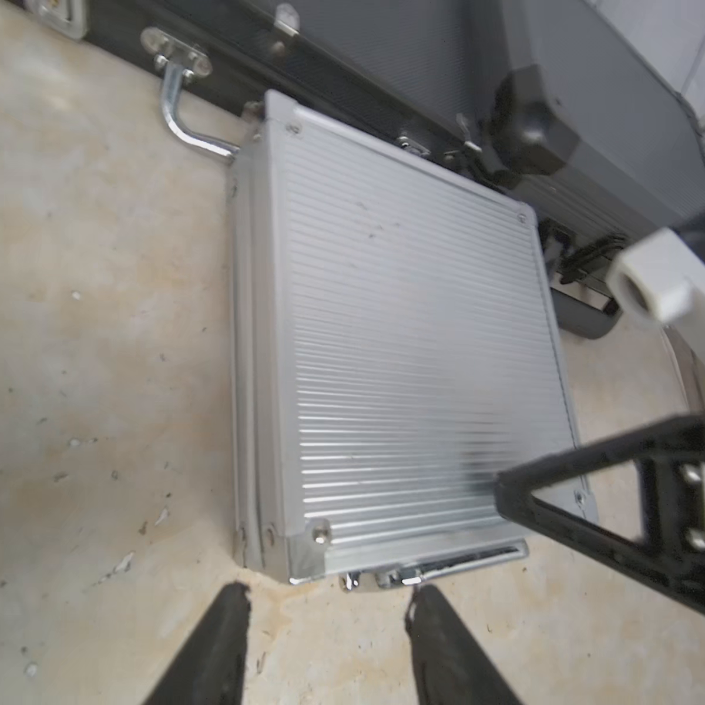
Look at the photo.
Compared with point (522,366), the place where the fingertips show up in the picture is lower.
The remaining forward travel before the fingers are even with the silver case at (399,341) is 11.6 centimetres.
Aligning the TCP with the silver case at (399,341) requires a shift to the right.
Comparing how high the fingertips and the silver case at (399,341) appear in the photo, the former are lower.
